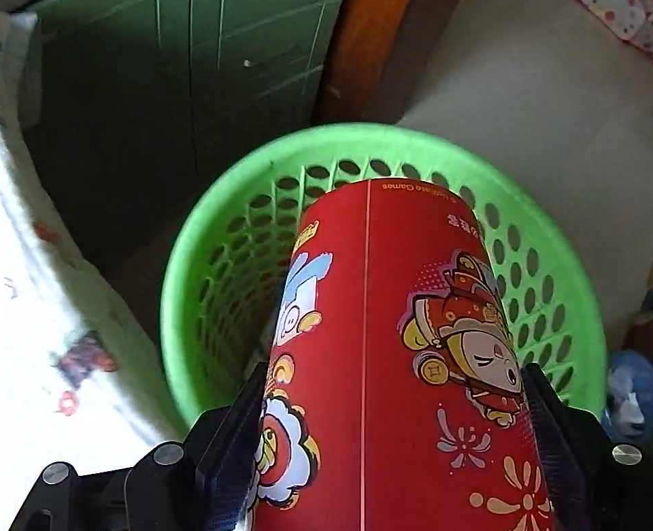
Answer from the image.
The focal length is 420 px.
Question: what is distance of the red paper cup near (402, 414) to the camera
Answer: I'd say 2.8 inches.

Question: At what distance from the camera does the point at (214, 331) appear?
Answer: Approximately 9.9 inches.

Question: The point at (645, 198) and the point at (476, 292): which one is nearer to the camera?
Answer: Pretty sure it's the point at (476, 292).

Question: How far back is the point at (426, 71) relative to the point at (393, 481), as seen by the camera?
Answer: by 58.5 inches

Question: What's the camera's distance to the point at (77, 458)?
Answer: Around 5.9 inches.

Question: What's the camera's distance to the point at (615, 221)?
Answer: Maybe 55.6 inches.

